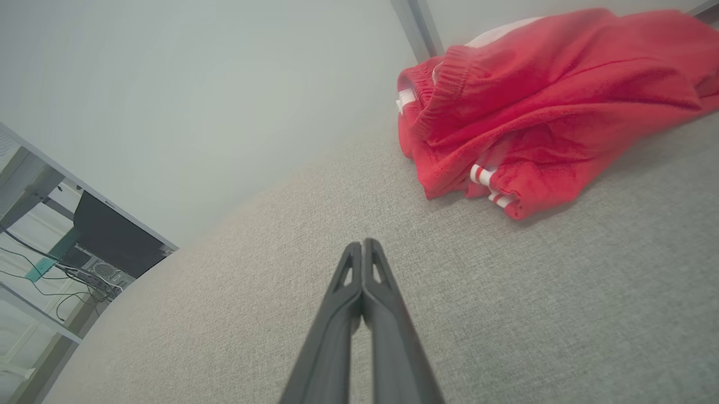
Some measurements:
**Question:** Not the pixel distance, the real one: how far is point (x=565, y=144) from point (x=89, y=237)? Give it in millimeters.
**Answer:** distance from point (x=565, y=144) to point (x=89, y=237) is roughly 1509mm

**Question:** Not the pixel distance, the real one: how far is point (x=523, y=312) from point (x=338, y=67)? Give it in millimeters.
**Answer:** distance from point (x=523, y=312) to point (x=338, y=67) is roughly 647mm

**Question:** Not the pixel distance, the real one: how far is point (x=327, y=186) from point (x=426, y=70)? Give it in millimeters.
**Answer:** distance from point (x=327, y=186) to point (x=426, y=70) is roughly 171mm

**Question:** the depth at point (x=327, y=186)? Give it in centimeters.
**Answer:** Along the camera's viewing axis, point (x=327, y=186) is 34cm out.

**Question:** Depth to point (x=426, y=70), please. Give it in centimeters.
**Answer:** Point (x=426, y=70) lies at roughly 25cm from the camera.

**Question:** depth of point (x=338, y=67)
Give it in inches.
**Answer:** The z-distance from the camera to point (x=338, y=67) is 26in.

